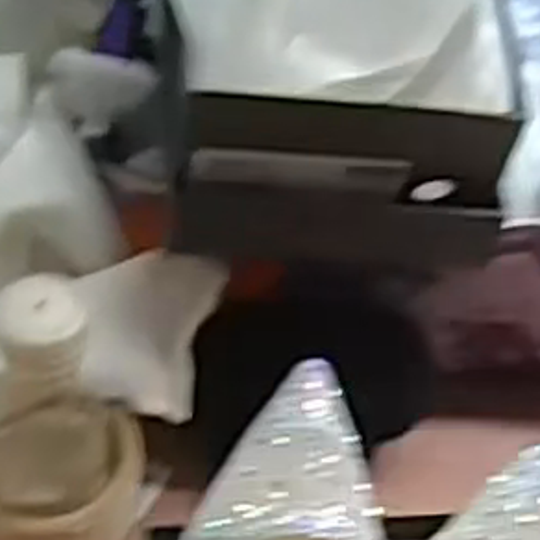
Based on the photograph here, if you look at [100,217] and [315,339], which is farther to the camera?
[315,339]

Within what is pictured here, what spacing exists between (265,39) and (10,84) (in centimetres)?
27.3

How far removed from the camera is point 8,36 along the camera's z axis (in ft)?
2.58

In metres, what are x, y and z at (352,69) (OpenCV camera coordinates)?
(0.035, -0.086, 0.533)

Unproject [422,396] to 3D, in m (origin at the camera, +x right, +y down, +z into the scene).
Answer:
(0.086, 0.071, 0.702)

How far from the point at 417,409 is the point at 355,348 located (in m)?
0.05

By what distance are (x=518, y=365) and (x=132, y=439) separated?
238 mm

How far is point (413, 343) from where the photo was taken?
69.8 centimetres

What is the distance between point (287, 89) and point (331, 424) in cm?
16.6

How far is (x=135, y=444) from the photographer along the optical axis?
611 mm

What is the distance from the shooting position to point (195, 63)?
556mm

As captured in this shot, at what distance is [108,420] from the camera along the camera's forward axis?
23.46 inches

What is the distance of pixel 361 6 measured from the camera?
1.649ft

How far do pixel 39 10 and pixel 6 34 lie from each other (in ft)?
0.11

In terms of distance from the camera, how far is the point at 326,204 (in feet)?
2.17

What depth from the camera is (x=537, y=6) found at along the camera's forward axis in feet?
2.44

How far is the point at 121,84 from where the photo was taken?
2.161 feet

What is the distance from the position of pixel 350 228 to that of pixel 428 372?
0.10m

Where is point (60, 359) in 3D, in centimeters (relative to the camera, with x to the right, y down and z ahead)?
(-8.7, 3.7, 52.8)
